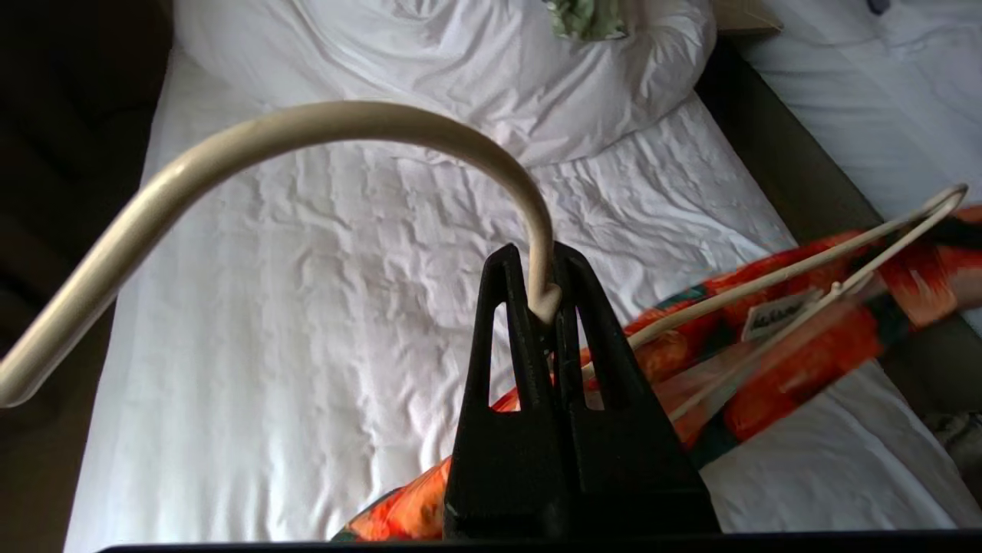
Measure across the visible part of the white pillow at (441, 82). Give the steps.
True size ≈ 100.3 cm
Edge pixels: (229, 82), (694, 82)
Size in the image = 694 - 229 = 465 px
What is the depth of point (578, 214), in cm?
93.6
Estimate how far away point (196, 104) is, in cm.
104.1
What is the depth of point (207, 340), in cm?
74.5
